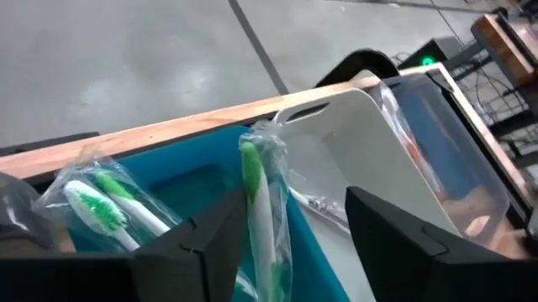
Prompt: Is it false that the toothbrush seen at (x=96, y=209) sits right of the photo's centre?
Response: Yes

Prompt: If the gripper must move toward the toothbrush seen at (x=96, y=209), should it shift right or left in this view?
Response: Left

